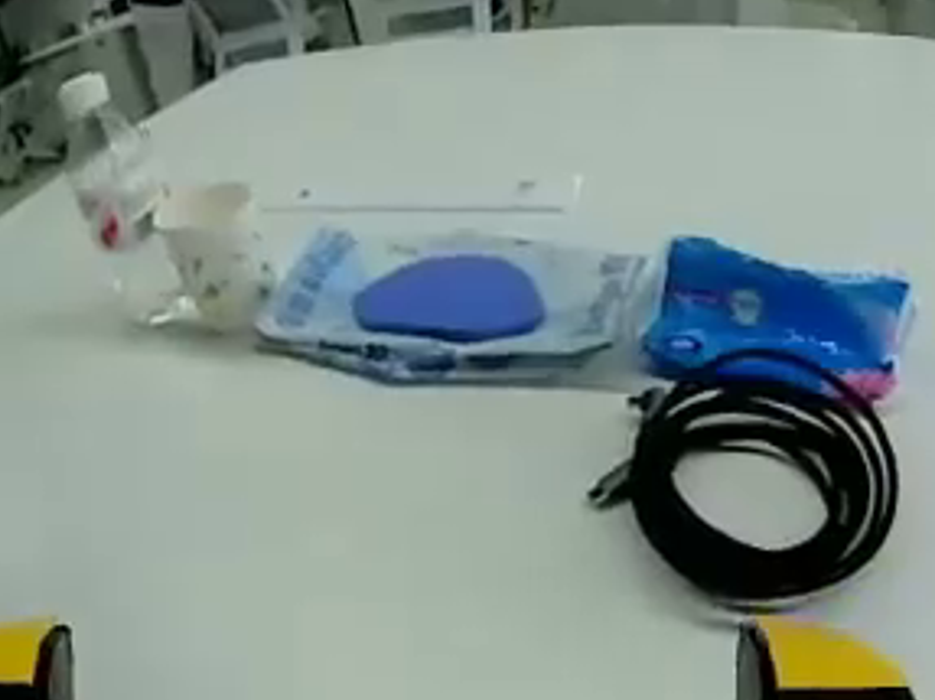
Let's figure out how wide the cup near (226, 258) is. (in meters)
My estimate is 0.054m.
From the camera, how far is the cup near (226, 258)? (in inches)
It's 15.8in away.
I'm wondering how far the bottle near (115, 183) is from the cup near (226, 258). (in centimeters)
I'd say 9.2cm.
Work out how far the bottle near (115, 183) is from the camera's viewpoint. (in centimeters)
Depth: 40.7cm.
